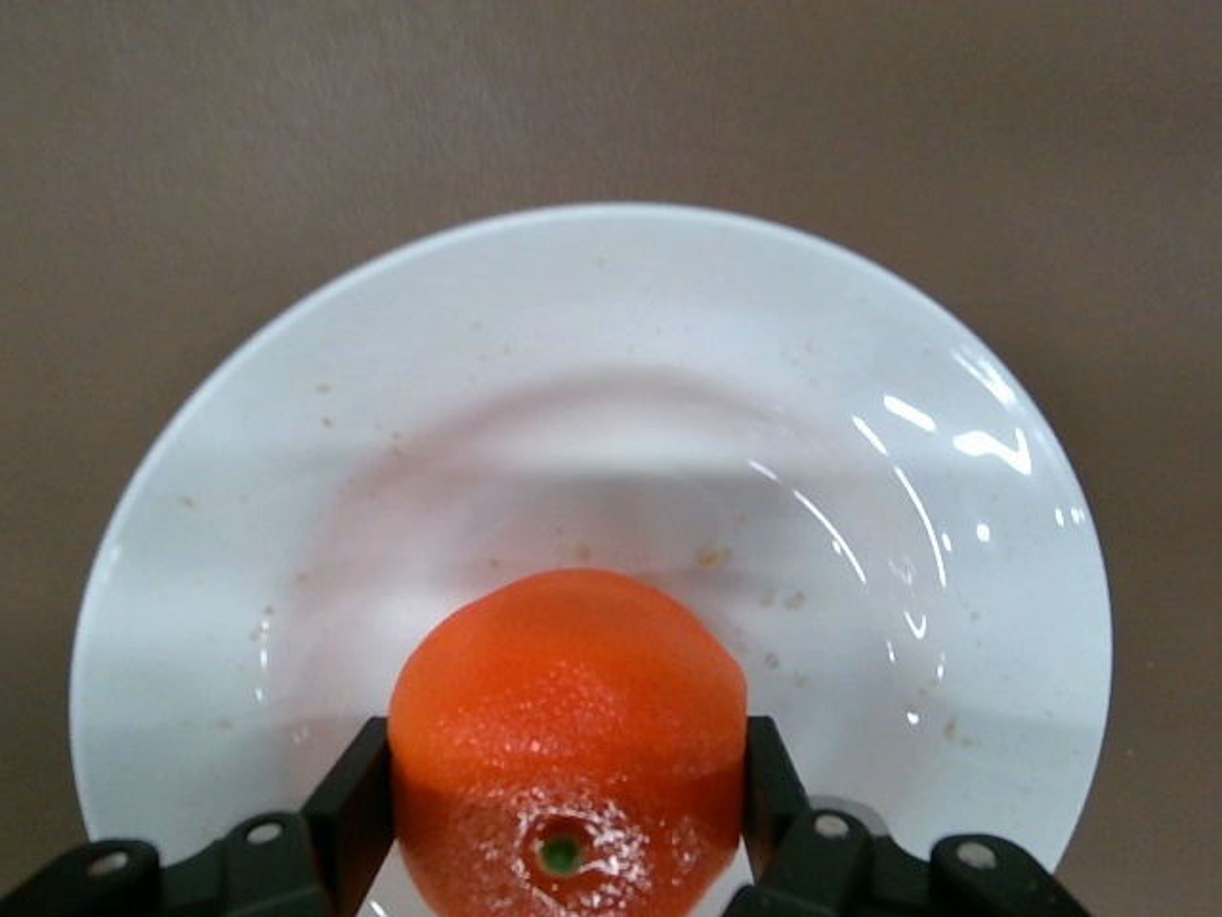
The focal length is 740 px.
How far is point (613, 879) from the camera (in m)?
0.122
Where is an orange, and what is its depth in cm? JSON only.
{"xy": [568, 738], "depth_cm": 12.2}
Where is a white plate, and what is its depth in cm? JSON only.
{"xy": [631, 402], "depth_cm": 16.4}
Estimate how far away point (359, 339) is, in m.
0.143
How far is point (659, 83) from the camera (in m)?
0.163
